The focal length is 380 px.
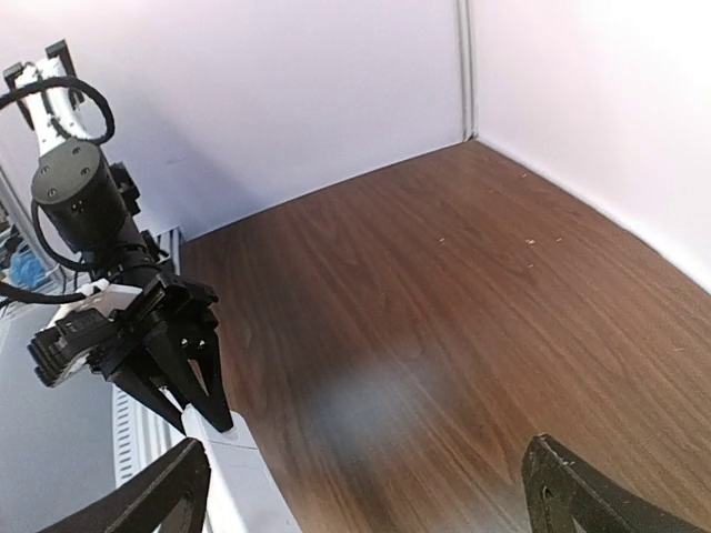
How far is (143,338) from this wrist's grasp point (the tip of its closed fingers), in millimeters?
182

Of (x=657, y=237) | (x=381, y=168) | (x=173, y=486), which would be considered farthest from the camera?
(x=381, y=168)

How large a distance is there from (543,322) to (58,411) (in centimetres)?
69.7

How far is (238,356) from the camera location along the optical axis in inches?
18.10

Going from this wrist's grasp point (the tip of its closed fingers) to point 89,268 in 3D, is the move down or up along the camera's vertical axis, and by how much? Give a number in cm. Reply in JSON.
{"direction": "up", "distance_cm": 5.2}

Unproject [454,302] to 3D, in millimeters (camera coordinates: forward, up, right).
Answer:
(479, -50, 122)

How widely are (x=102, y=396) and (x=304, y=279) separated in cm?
35.3

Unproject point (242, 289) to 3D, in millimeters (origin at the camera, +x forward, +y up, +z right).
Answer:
(557, -38, -181)

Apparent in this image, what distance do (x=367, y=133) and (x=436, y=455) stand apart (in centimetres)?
66.1

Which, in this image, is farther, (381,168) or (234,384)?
(381,168)

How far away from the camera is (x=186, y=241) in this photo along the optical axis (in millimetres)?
753

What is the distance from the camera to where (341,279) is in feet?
1.783

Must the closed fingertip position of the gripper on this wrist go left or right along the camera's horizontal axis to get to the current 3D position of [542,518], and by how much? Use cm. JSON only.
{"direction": "right", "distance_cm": 4.7}

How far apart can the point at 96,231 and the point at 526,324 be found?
45.5cm

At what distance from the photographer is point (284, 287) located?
0.548 meters

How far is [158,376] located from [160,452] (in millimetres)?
213

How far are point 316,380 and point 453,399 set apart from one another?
0.518ft

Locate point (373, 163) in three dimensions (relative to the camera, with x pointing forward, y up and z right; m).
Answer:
(0.837, 0.228, 0.029)

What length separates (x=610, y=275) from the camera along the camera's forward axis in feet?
1.526

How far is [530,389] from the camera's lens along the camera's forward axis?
14.50 inches

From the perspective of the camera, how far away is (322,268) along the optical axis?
0.568 m

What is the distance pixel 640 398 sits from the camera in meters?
0.324

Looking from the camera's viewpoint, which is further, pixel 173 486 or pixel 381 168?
pixel 381 168

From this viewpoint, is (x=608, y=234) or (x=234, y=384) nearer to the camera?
(x=234, y=384)

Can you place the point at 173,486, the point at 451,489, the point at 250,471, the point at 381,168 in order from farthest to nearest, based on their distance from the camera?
the point at 381,168 → the point at 451,489 → the point at 250,471 → the point at 173,486

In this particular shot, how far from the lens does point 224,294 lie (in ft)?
1.821

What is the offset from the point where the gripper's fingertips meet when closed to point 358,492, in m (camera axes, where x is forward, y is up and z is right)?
(0.223, -0.163, -0.004)
